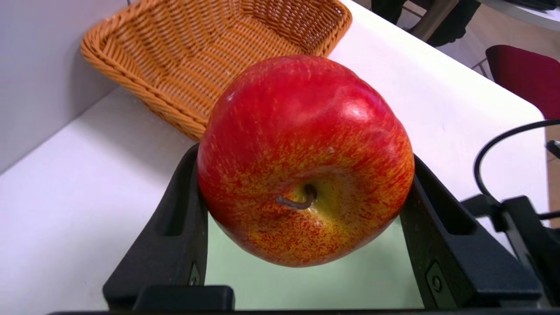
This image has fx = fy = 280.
the surface at [414, 222] or the surface at [284, 50] nearer camera: The surface at [414, 222]
closer to viewer the surface at [229, 52] vs the surface at [127, 278]: The surface at [127, 278]
the surface at [242, 185] depth: 8.4 cm
depth at the surface at [418, 232]: 9.3 cm
the surface at [172, 204] z distance from camera: 9.0 cm
the surface at [418, 232] ↔ the surface at [172, 204] distance: 8.1 cm
